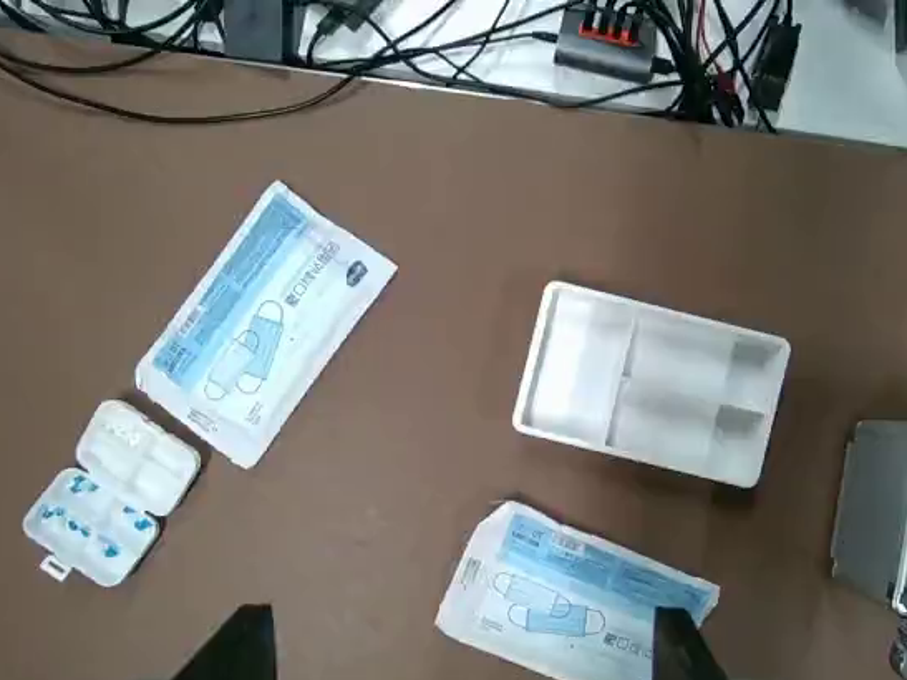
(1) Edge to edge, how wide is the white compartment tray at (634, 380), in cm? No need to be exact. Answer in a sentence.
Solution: Side to side, the width of the white compartment tray at (634, 380) is about 14 cm.
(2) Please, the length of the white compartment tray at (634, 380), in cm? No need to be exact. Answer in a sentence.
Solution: The longest visible dimension of the white compartment tray at (634, 380) is 23 cm.
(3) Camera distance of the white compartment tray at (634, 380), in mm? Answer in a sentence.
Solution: From where the picture was taken, the white compartment tray at (634, 380) is about 622 mm away.
